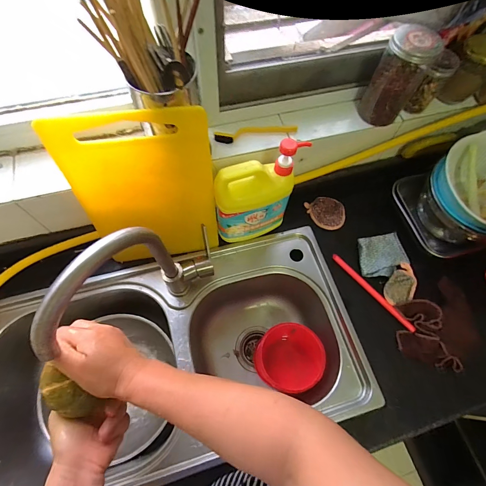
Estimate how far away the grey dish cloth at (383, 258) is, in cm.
65.1
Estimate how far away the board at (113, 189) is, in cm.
51.2
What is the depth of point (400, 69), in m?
0.496
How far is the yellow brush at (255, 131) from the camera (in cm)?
56.4
